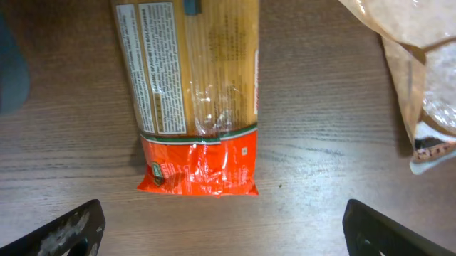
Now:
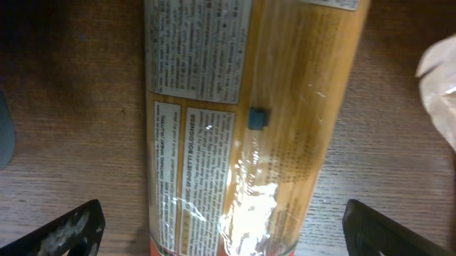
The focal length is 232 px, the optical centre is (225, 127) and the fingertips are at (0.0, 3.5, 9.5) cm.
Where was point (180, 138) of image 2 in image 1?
[139, 31]
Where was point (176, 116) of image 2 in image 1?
[132, 13]
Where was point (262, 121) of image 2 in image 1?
[194, 7]
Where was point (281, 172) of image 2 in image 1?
[220, 51]
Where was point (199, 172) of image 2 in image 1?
[157, 57]
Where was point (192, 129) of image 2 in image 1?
[145, 21]
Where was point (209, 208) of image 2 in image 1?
[171, 86]
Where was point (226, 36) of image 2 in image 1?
out of view
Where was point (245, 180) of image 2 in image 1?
[193, 60]
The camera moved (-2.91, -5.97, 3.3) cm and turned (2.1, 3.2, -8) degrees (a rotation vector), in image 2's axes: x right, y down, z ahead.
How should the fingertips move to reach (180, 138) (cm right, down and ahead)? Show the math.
Match in image 1: (139, 31)
Lens distortion: small
With the camera's turn undone = (139, 31) rotated by (-2.1, -3.2, 8) degrees = (139, 27)
Shift in y = 27 - 138 = -111 px
Pixels from centre = 27 - 127 = -100 px
Depth = (focal length · move down - pixels from centre · move ahead) / shift = (232 · (-5.97) - (-100) · 3.3) / (-111) = (-1385.04 - (-330)) / (-111) = -1055.04 / (-111) = 9.5 cm
Right of the camera = (x - centre x) · depth / focal length = (180 - 225) · 9.5 / 232 = -1.8 cm
Down from the camera = (y - centre y) · depth / focal length = (138 - 127) · 9.5 / 232 = 0.5 cm
From the fingertips = (right, down, depth) - fingertips = (-1.8, 0.5, 9.5) - (0.0, 3.5, 9.5) = (-1.8, -3.0, 0.0) cm
Is that point where the fingertips would close? no
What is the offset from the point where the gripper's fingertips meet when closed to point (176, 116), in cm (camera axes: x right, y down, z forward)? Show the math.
Match in image 1: (132, 13)
Lens distortion: small
With the camera's turn undone = (132, 13) rotated by (-2.1, -3.2, 8) degrees = (135, 8)
Shift in y = 8 - 116 = -108 px
Pixels from centre = 8 - 127 = -119 px
Depth = (focal length · move down - pixels from centre · move ahead) / shift = (232 · (-5.97) - (-119) · 3.3) / (-108) = (-1385.04 - (-392.7)) / (-108) = -992.34 / (-108) = 9.2 cm
Right of the camera = (x - centre x) · depth / focal length = (176 - 225) · 9.2 / 232 = -1.9 cm
Down from the camera = (y - centre y) · depth / focal length = (116 - 127) · 9.2 / 232 = -0.4 cm
From the fingertips = (right, down, depth) - fingertips = (-1.9, -0.4, 9.2) - (0.0, 3.5, 9.5) = (-1.9, -3.9, -0.3) cm
Is that point where the fingertips would close? no
